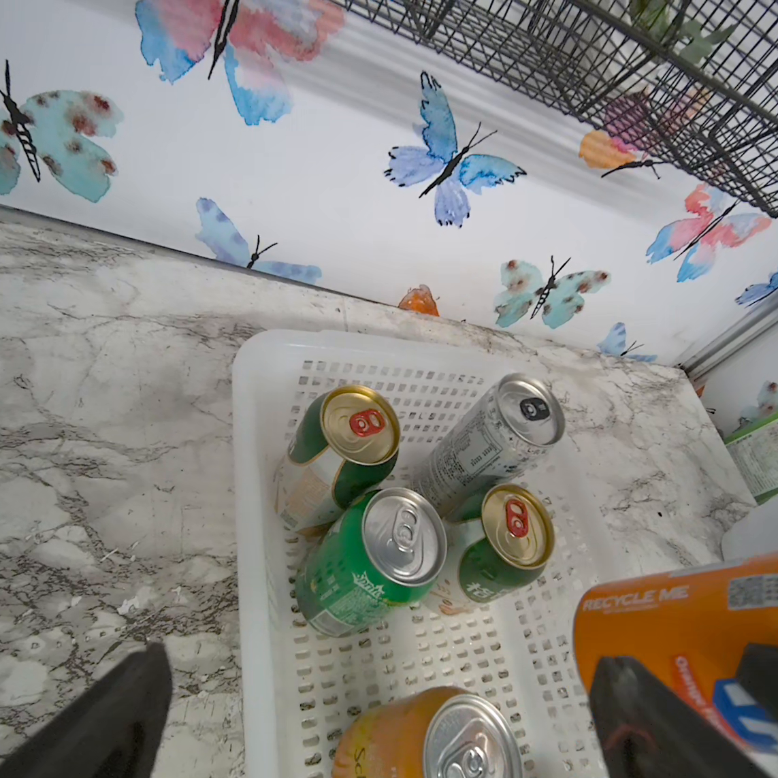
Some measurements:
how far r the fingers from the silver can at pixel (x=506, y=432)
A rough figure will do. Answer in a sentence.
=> Right now, the silver can at pixel (x=506, y=432) is 216 millimetres from the gripper tips.
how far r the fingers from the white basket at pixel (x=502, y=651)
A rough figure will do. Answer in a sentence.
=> Right now, the white basket is 321 millimetres from the gripper tips.
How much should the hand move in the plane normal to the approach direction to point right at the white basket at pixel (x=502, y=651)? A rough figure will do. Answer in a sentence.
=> The alignment correction needed for the white basket at pixel (x=502, y=651) in gripper coordinates is 100 millimetres to the right and 239 millimetres down.
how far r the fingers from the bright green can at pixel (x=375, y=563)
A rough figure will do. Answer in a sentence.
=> Right now, the bright green can at pixel (x=375, y=563) is 148 millimetres from the gripper tips.
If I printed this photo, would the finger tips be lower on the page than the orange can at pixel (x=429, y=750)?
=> No.
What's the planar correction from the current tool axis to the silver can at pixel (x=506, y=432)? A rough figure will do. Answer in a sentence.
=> The in-plane displacement from the gripper axis to the silver can at pixel (x=506, y=432) amounts to 81 millimetres to the right and 52 millimetres down.
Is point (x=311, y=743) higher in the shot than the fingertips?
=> No.
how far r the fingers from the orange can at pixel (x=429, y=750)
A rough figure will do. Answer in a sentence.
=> Right now, the orange can at pixel (x=429, y=750) is 147 millimetres from the gripper tips.
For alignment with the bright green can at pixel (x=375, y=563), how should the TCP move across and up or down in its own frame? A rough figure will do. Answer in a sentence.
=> The alignment correction needed for the bright green can at pixel (x=375, y=563) in the gripper frame is 2 millimetres to the left and 86 millimetres down.
